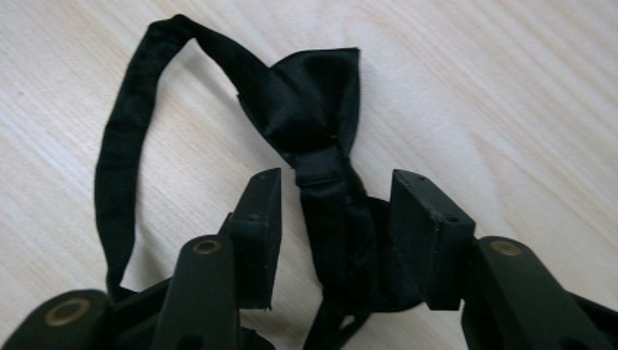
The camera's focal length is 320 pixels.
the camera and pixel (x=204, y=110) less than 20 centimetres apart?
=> yep
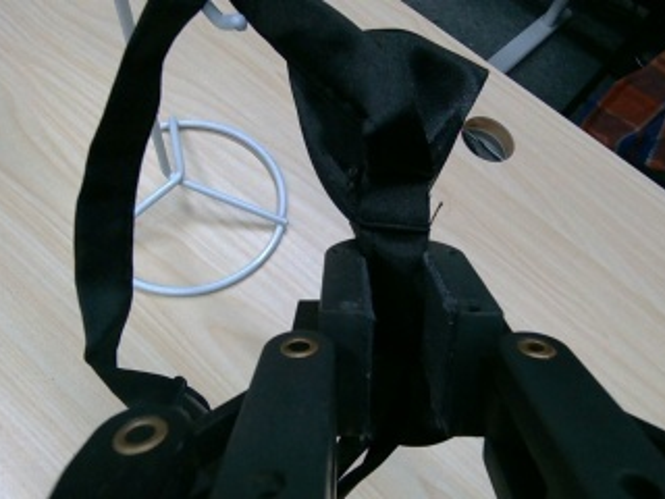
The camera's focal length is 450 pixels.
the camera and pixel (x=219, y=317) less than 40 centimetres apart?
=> yep
